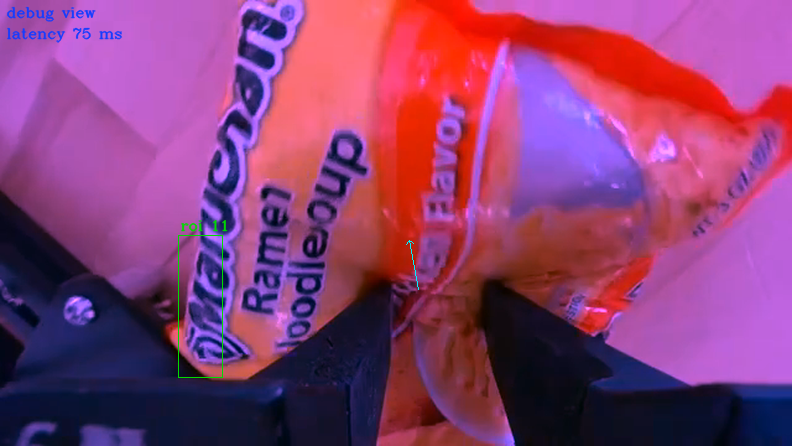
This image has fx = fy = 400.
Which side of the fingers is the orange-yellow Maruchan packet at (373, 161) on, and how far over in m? Measured sideways from the fingers, the position of the orange-yellow Maruchan packet at (373, 161) is 0.015 m left.
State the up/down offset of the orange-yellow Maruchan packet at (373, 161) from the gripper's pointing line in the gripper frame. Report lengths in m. The TCP, moving up or down in the tool frame to center on the orange-yellow Maruchan packet at (373, 161), needs to go 0.040 m up.
